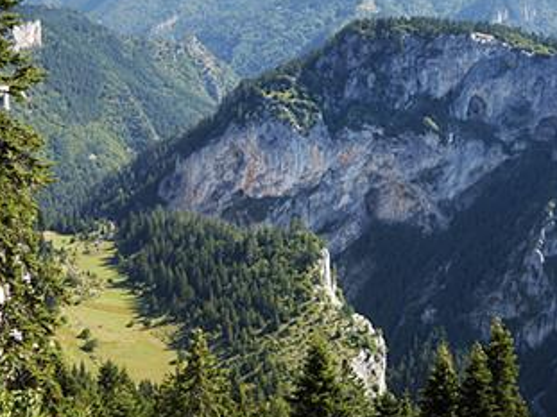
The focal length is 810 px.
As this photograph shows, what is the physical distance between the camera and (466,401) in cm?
5761

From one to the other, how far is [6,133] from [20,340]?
758cm

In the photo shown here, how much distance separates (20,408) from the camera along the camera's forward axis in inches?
942

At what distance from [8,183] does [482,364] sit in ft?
125

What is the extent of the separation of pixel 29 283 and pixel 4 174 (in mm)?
4262

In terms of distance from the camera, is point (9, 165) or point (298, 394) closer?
point (9, 165)

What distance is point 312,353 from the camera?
65970 mm

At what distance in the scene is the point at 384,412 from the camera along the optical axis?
69936 mm

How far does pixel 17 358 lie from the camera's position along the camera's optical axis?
29.7 meters

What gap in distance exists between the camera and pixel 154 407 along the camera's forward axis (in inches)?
3198

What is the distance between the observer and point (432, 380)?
60167 mm

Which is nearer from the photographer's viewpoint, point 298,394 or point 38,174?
point 38,174

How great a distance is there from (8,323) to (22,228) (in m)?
3.44

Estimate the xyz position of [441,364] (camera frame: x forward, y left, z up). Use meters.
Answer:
(59.64, -12.16, -11.63)

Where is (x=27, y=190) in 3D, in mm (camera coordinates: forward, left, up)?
(31678, 9283, 661)

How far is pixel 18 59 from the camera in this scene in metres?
31.0

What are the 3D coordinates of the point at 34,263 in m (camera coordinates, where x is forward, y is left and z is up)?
(31.55, 8.99, -2.08)

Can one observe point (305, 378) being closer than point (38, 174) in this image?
No

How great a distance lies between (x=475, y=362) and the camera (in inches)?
2265

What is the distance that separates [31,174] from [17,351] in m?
6.47

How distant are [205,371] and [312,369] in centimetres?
875
